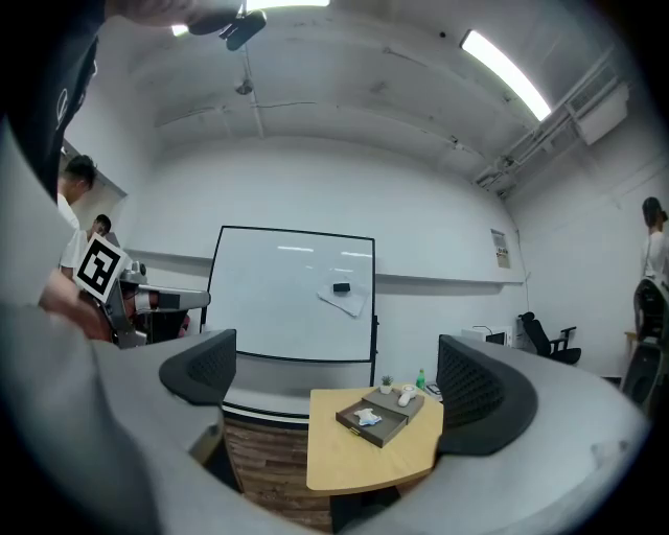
1. In terms of distance from the camera, by what margin does the point at 317,369 exceed the point at 278,353?
about 0.26 m
2. Is it the case that the point at 370,334 lies farther from the camera than the point at 462,276?
no
3. i need the depth for the point at 437,145
about 1.52 m
4. Depth to the point at 297,210, please.
about 1.37 m
5. Straight-line distance, the point at 475,227 to the point at 437,145?
about 1.16 m
6. So how far away from us is the point at 475,227 in this picture?
about 1.64 m
7. Find the real distance, not the image one, between the point at 297,210 and the point at 462,276.
about 1.81 m
